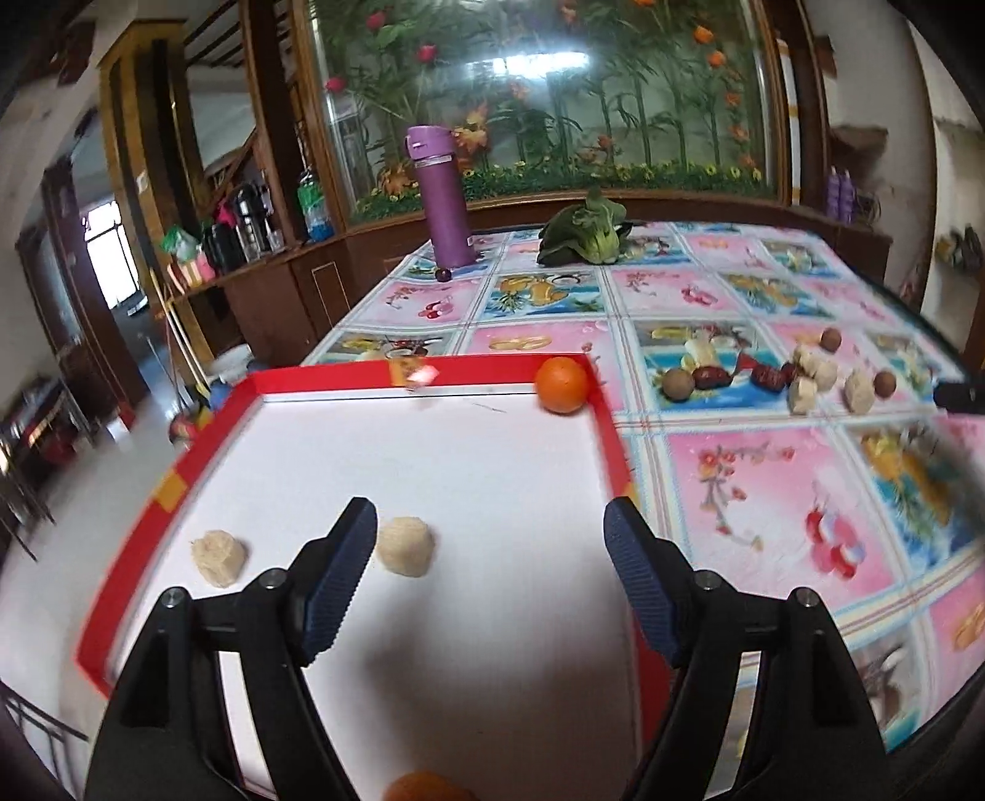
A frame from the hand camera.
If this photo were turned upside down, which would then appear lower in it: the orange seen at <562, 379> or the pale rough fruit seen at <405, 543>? the orange
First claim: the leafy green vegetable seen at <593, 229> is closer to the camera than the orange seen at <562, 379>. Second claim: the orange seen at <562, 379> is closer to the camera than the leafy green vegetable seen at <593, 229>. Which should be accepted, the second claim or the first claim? the second claim
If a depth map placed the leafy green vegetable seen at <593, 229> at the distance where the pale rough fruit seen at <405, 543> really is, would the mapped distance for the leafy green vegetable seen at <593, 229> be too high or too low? too low
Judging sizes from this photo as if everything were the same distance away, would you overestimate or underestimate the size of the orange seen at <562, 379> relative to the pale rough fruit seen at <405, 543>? underestimate
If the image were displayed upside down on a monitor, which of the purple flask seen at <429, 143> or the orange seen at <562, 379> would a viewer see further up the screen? the orange
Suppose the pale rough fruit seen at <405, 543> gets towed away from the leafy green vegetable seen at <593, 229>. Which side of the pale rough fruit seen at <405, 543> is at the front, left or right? left
